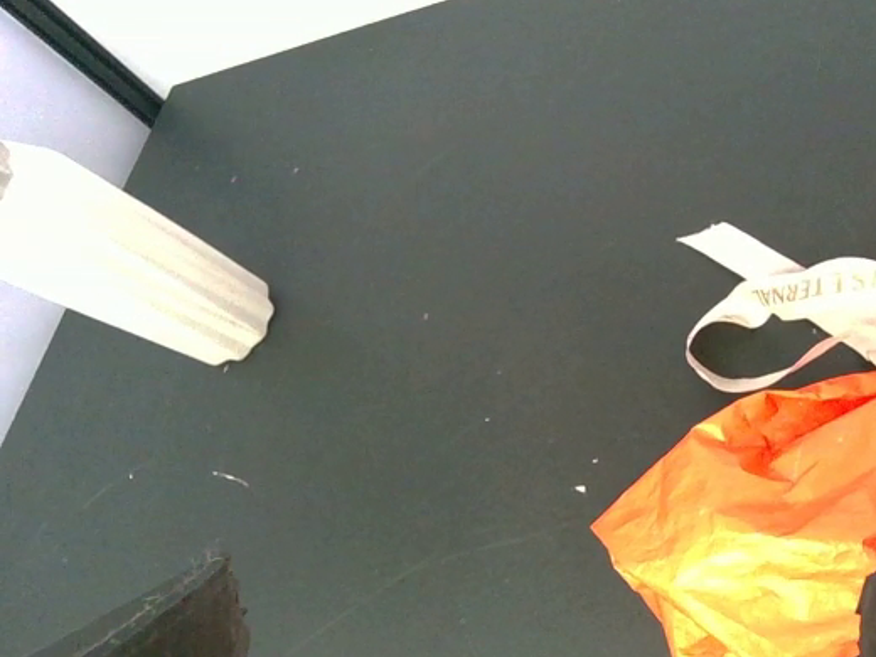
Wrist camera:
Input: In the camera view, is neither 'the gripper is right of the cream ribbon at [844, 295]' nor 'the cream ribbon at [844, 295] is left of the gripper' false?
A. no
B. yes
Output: A
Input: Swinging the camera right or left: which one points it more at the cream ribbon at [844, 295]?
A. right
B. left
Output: A
